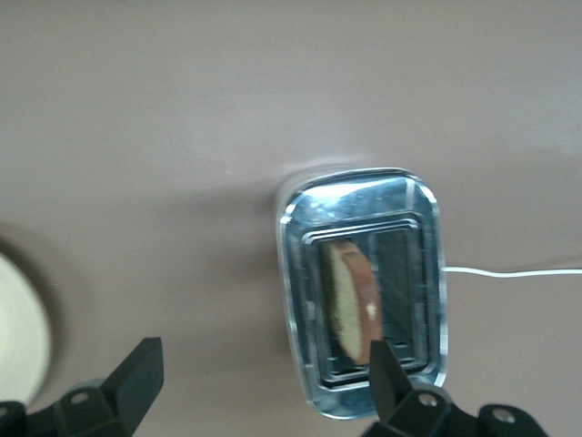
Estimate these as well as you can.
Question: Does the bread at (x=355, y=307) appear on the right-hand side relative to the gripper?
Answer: yep

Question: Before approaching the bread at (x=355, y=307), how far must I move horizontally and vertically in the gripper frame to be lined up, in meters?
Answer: 0.063 meters right, then 0.027 meters down

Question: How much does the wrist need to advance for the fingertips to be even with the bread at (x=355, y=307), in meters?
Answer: 0.124 meters

